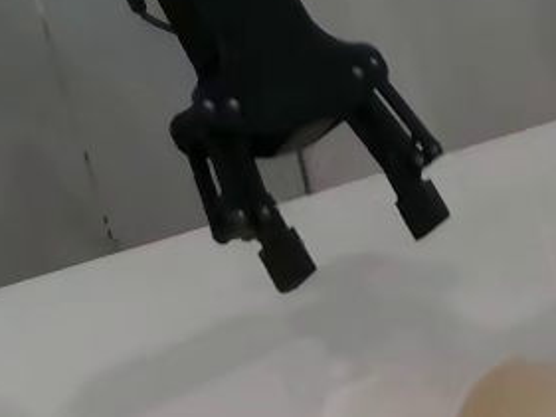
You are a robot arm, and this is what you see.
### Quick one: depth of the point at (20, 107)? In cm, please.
173.5 cm

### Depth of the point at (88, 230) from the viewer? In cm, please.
182.0 cm

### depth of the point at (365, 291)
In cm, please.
65.6 cm

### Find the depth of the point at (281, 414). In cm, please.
53.8 cm

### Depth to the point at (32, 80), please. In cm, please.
172.3 cm

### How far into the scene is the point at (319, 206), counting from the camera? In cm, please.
81.4 cm

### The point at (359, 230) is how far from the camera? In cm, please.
75.4 cm

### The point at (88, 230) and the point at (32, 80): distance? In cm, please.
23.9 cm

